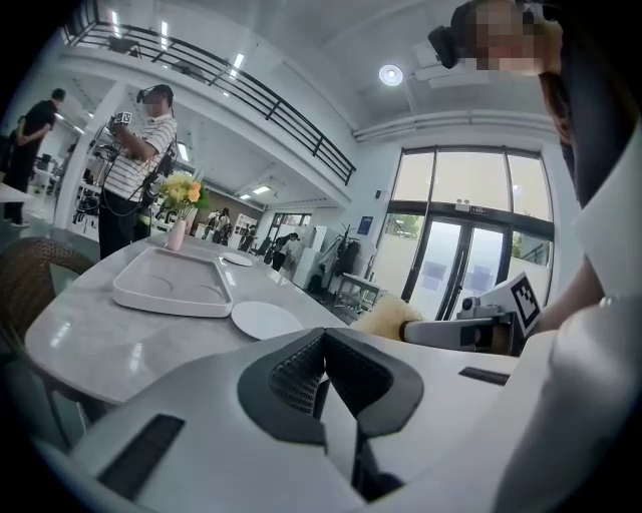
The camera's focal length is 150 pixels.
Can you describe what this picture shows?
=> A wide-angle view from a gripper shows a pale table with a tray, white plates and a vase of flowers in a bright, high-ceilinged room with several people and glass doors.
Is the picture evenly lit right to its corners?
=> No, the corners are dark, while the middle of the room is brightly lit.
In terms of distance from the camera, does the surface at x=377, y=296 exceed the plate at x=266, y=320? Return a boolean.
=> true
Relative to the camera, is the surface at x=229, y=309 farther off than the surface at x=394, y=158? Return a boolean.
=> false
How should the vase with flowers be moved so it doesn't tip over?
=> Keep it upright and move slowly
How far from the camera would you say the surface at x=279, y=188 is in m? Leave out the unit.
=> 4.28
If I'm looking through this camera, how far away is the surface at x=352, y=281 in m? Leave out the unit.
=> 2.28
